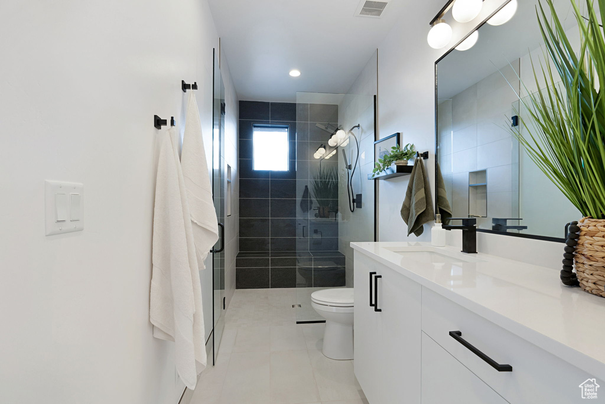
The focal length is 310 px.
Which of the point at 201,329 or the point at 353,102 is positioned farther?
the point at 353,102

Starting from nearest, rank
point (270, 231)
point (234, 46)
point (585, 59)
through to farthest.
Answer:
1. point (585, 59)
2. point (234, 46)
3. point (270, 231)

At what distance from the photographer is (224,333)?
2676mm

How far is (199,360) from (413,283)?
93cm

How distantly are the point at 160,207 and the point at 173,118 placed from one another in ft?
1.52

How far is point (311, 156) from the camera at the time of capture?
113 inches

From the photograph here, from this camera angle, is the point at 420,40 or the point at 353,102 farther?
the point at 353,102

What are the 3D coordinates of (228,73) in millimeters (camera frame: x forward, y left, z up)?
(3359, 810, 1403)

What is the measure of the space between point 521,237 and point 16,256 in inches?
61.5

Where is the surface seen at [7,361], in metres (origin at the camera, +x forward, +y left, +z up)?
(0.53, 0.50, -0.27)

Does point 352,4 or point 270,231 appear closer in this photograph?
point 352,4

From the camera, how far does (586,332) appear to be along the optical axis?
56 centimetres

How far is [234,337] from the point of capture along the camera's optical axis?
259 centimetres

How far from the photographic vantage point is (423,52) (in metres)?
2.04

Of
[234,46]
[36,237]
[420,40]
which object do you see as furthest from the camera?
[234,46]

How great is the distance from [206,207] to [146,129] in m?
0.43

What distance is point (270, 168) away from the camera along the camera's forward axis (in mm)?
4570

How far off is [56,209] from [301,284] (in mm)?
2515

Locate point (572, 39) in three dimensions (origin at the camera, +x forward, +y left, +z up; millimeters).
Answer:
(987, -865, 520)

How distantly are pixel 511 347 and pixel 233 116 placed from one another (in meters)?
3.69

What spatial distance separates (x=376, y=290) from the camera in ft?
4.72

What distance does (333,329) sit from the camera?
2.27m

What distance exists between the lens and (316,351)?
92.9 inches
